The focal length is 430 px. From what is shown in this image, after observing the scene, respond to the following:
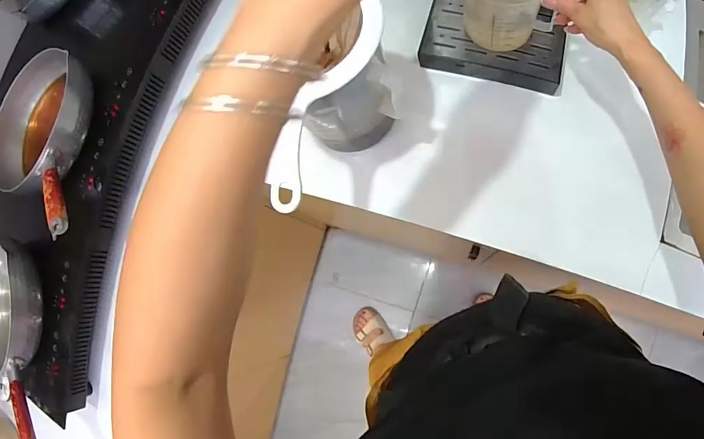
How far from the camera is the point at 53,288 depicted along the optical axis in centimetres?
52.7

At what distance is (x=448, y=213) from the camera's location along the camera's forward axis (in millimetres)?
508

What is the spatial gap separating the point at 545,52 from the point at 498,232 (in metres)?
0.243

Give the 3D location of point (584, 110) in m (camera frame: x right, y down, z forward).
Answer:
(0.293, -0.152, 0.490)

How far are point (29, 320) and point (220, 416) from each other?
48.7 centimetres

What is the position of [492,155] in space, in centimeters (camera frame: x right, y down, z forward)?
(17.1, -8.3, 51.2)

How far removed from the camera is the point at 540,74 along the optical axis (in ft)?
1.572

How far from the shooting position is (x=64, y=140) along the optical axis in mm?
513

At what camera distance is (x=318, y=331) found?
51.42 inches

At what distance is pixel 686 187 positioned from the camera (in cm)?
28.5

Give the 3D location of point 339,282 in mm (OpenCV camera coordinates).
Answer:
(-40, 194, 1324)

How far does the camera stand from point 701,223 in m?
0.267

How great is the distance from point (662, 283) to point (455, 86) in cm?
37.0

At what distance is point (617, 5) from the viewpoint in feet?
1.021

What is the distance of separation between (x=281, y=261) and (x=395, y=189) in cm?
78.7

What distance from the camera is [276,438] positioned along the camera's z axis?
4.177 feet
